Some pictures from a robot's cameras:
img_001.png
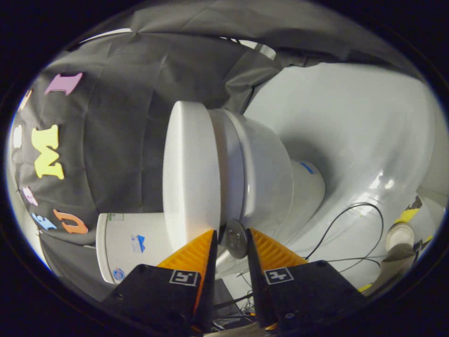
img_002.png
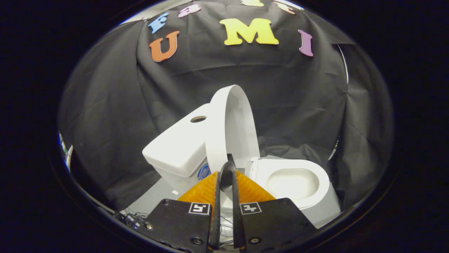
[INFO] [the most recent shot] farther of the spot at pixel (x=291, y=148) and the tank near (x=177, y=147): the spot at pixel (x=291, y=148)
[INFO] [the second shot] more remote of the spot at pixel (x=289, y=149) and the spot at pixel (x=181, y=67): the spot at pixel (x=289, y=149)
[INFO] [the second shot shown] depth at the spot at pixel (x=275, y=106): 87 cm
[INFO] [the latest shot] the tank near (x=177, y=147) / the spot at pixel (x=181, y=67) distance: 87 cm
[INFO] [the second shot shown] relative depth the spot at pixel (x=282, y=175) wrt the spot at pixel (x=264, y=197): 40 cm
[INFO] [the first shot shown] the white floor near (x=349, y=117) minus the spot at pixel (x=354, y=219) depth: 5 cm
